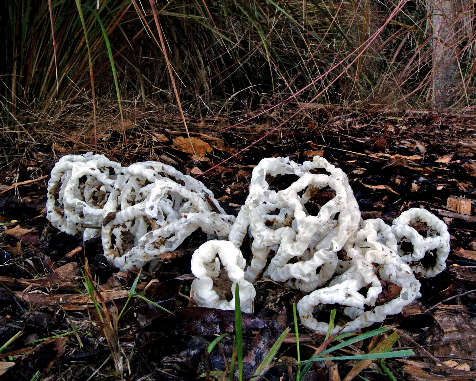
Query: What's the depth to the piece of bark @ (69, 298)?
Result: 449 mm.
Query: Is the camera closer to the surface at (156, 155) than to the green grass blade @ (112, 66)? Reply YES or NO.
Result: NO.
Query: Who is nearer to the camera, the surface at (269, 139) or the surface at (270, 297)?
Result: The surface at (270, 297).
Query: the depth at the surface at (116, 223)?
Result: 478 mm.
Query: Work out how far the green grass blade @ (112, 66) is from the piece of bark @ (69, 298).
Result: 196 mm.
Query: how far is the surface at (269, 139) from the surface at (270, 297) in real life
Result: 299 mm.
Query: In the actual world, the surface at (156, 155) is how far from the surface at (116, 223)?
Result: 175 mm.
